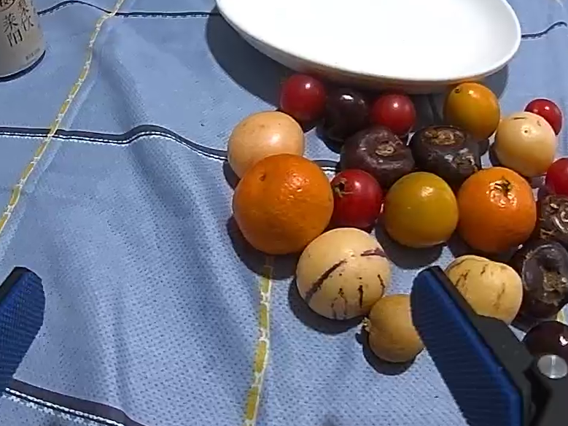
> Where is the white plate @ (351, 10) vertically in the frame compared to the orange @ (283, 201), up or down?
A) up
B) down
A) up
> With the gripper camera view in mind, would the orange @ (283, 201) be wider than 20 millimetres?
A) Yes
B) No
A) Yes
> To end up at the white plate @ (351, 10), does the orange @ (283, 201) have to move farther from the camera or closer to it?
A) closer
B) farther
B) farther
